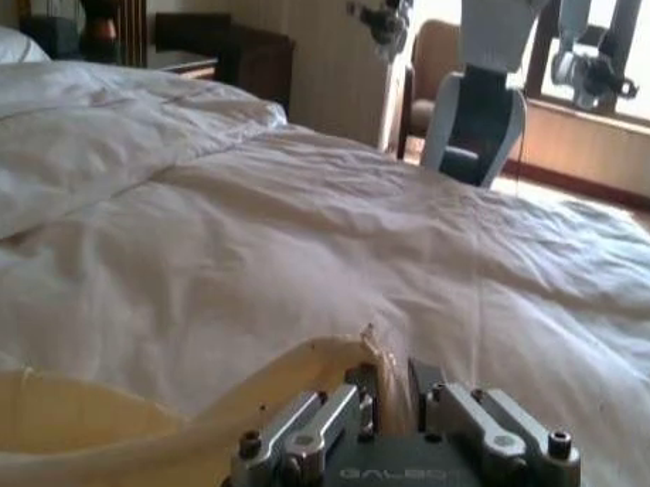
> Estimate the distance between the camera and the spot at (451, 128). Use cm.
Maybe 141.0 cm.
> From the camera, how far is the spot at (78, 81)? Use cm.
Estimated at 105.1 cm.
> Range to the spot at (203, 31)? Use cm.
Somewhere near 247.1 cm.
> Now find how far the spot at (445, 123) is from the spot at (203, 31). Use cm.
That's roughly 156.5 cm.
> Let me know the depth of the spot at (34, 248). Use cm.
Looks like 61.8 cm.
> How far apart, point to point, are the spot at (381, 286) and the spot at (451, 128)? Use cm.
About 86.0 cm.
